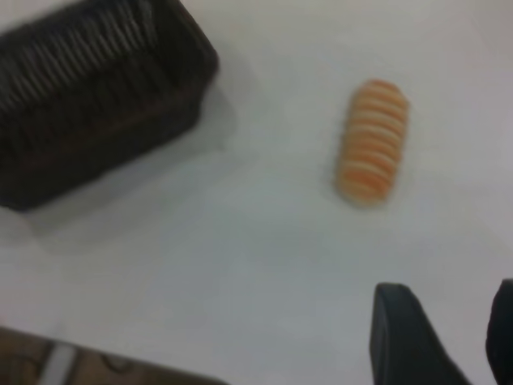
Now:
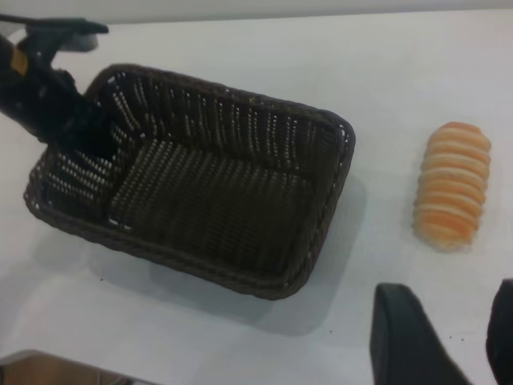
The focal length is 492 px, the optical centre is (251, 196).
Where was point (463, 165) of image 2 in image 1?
[383, 124]
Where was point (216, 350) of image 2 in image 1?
[131, 305]
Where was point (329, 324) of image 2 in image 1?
[247, 278]
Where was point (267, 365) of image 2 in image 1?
[184, 319]
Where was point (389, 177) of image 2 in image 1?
[312, 132]
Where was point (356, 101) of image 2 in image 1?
[283, 53]
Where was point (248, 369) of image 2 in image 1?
[164, 323]
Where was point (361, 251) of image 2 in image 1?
[281, 206]
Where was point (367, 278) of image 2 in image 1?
[286, 233]
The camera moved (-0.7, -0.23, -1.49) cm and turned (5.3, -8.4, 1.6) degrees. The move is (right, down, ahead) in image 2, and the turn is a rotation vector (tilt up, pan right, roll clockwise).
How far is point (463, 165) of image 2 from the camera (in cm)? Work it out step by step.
In image 1: (383, 124)
Lens distortion: small
Without the rotation = (383, 124) rotated by (-5.3, 8.4, -1.6) degrees = (461, 163)
Parallax in x = 461 - 463 = -2 px, too small to triangulate
Depth ~ 48.9 cm
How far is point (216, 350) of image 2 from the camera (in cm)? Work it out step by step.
In image 1: (131, 305)
Lens distortion: small
Without the rotation = (131, 305) rotated by (-5.3, 8.4, -1.6) degrees = (207, 353)
Parallax in x = 207 - 216 = -9 px, too small to triangulate
Depth ~ 48.8 cm
